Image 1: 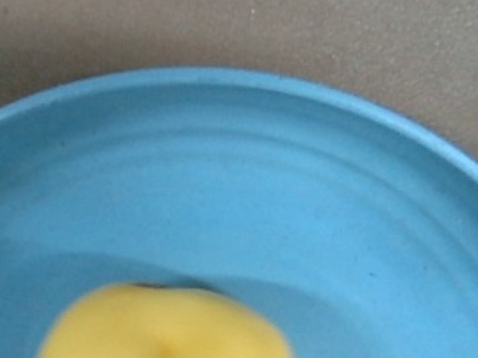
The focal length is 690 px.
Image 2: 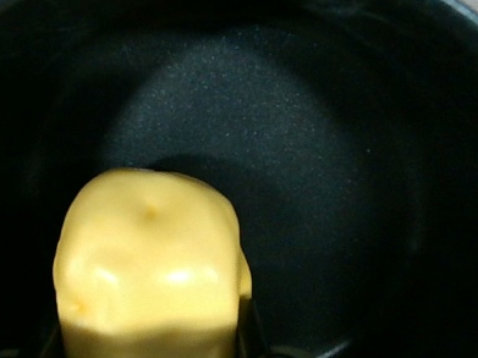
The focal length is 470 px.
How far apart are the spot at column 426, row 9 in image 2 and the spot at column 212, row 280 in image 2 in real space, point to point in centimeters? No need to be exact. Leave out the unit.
9
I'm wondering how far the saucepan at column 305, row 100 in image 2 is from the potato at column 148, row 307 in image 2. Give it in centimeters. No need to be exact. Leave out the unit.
9
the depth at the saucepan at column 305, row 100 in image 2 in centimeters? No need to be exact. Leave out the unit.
17
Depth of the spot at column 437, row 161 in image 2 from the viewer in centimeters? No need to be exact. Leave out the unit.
17
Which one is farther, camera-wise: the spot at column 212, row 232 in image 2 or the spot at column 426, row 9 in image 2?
spot at column 212, row 232 in image 2
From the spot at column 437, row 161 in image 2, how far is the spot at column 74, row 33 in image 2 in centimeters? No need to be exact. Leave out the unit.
13
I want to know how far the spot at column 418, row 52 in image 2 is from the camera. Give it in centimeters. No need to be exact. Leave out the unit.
11
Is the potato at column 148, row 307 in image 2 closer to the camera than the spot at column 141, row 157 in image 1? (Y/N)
Y
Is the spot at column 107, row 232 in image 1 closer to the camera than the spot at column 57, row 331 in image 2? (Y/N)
N
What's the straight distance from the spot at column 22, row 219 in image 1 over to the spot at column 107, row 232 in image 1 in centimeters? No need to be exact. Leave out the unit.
2
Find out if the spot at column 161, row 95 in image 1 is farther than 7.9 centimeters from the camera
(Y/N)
Y
